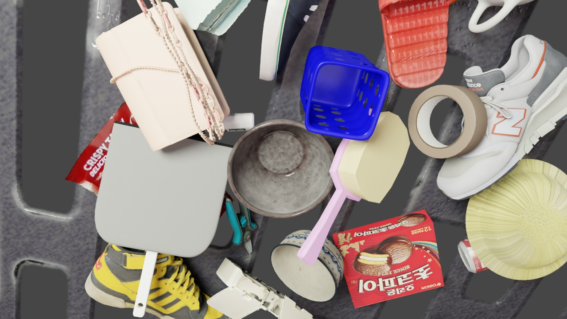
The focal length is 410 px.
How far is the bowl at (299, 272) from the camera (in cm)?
63.2
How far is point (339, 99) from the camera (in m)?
0.46
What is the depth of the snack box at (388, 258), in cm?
66.7
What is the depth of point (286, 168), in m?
0.54
